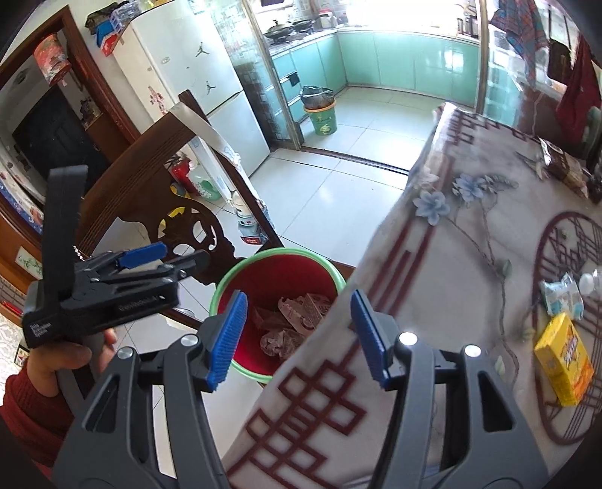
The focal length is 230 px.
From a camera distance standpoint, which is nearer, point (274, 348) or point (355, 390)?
point (355, 390)

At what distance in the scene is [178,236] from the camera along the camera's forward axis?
18.21 inches

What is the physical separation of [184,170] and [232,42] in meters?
1.03

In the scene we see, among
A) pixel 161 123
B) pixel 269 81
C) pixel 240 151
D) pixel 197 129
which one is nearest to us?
pixel 161 123

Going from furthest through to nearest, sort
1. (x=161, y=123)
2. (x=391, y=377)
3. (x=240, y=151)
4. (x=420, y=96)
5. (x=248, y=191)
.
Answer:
(x=420, y=96) → (x=240, y=151) → (x=248, y=191) → (x=161, y=123) → (x=391, y=377)

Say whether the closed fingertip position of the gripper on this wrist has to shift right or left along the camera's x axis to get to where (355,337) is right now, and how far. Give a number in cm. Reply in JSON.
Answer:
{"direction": "right", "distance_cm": 6.2}

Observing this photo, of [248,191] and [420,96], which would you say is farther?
[420,96]

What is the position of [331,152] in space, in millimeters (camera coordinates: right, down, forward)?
(236, -624, 1640)

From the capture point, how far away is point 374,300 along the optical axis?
255 mm

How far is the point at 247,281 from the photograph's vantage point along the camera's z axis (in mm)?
453

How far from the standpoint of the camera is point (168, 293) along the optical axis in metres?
0.12

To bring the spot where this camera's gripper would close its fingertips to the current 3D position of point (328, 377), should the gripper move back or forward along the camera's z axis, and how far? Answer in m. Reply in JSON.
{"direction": "forward", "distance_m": 0.089}

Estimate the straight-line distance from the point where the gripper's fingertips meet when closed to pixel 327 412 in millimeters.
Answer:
170

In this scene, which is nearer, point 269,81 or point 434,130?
point 434,130

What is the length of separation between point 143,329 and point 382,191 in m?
1.76

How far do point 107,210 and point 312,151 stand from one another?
1569 millimetres

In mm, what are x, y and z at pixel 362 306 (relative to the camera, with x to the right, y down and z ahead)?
(30, 33, 103)

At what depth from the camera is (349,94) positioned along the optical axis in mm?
2180

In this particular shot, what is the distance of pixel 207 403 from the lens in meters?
0.84

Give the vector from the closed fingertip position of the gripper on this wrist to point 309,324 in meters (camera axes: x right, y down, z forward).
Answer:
(0.021, 0.153, 0.339)

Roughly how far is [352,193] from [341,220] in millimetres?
214

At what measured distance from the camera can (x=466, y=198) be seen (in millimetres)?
292

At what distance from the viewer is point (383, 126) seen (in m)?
1.69

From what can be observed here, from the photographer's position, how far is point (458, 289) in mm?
228

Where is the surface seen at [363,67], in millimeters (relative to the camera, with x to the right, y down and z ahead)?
(716, -1895, 2031)

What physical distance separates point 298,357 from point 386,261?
161 mm

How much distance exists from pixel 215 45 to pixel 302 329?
62.32 inches
